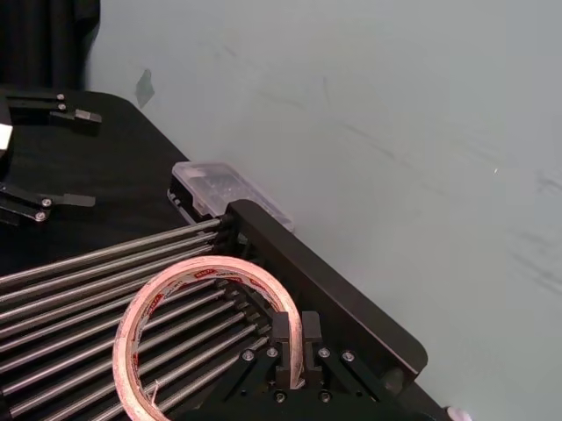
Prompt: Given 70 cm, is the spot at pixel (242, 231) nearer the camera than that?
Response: Yes.

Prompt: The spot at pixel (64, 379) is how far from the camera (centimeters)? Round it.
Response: About 24 cm.

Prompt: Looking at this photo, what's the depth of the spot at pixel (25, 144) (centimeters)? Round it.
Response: About 47 cm.

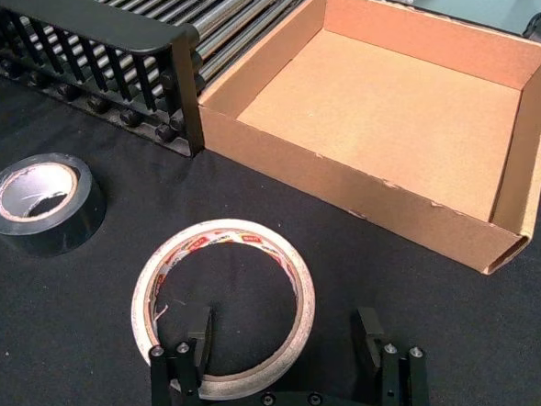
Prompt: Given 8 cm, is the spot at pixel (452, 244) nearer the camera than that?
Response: No.

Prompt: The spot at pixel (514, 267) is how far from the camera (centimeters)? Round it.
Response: About 21 cm.

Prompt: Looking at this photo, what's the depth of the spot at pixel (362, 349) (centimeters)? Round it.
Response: About 17 cm.

